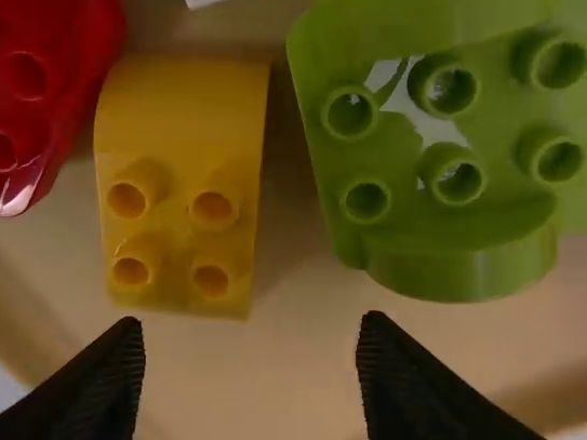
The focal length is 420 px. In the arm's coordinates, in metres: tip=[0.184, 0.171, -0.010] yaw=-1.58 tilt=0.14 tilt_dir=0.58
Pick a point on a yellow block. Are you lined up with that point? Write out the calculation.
Yellow block: at (182, 192)
Where the gripper would land: (259, 280)
Gap right in the picture ≈ -0.014 m
Gap up in the picture ≈ 0.035 m
Picture right, in the arm's axes = (cos(yaw), sin(yaw)) = (cos(-1.58), sin(-1.58)) = (-0.009, -1.000)
Picture up, in the arm's axes = (-sin(yaw), cos(yaw)) = (1.000, -0.009)
Move = gap right × picture right + gap up × picture up = -0.014 × (-0.009, -1.000) + 0.035 × (1.000, -0.009) = (0.035, 0.014) m
Target = tip + move = (0.184, 0.171) + (0.035, 0.014) = (0.219, 0.185) m
Length of the move = √(0.035² + 0.014²) = 0.038 m
Lined up (within 0.02 m)? 0.038 ≥ 0.02, so no
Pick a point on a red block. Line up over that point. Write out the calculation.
Red block: at (3, 67)
Where the gripper would land: (259, 280)
Gap right in the picture ≈ -0.041 m
Gap up in the picture ≈ 0.060 m
Picture right, in the arm's axes = (cos(yaw), sin(yaw)) = (cos(-1.58), sin(-1.58)) = (-0.009, -1.000)
Picture up, in the arm's axes = (-sin(yaw), cos(yaw)) = (1.000, -0.009)
Move = gap right × picture right + gap up × picture up = -0.041 × (-0.009, -1.000) + 0.060 × (1.000, -0.009) = (0.060, 0.040) m
Target = tip + move = (0.184, 0.171) + (0.060, 0.040) = (0.244, 0.211) m
Length of the move = √(0.060² + 0.040²) = 0.072 m
Lined up to begin with (within 0.02 m)? 0.072 ≥ 0.02, so no
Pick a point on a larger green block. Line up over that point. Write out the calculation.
Larger green block: at (437, 127)
Where the gripper would land: (259, 280)
Gap right in the picture ≈ 0.033 m
Gap up in the picture ≈ 0.049 m
Picture right, in the arm's axes = (cos(yaw), sin(yaw)) = (cos(-1.58), sin(-1.58)) = (-0.009, -1.000)
Picture up, in the arm's axes = (-sin(yaw), cos(yaw)) = (1.000, -0.009)
Move = gap right × picture right + gap up × picture up = 0.033 × (-0.009, -1.000) + 0.049 × (1.000, -0.009) = (0.049, -0.033) m
Target = tip + move = (0.184, 0.171) + (0.049, -0.033) = (0.233, 0.138) m
Length of the move = √(0.049² + (-0.033)²) = 0.059 m
Lined up to begin with (within 0.02 m)? 0.059 ≥ 0.02, so no
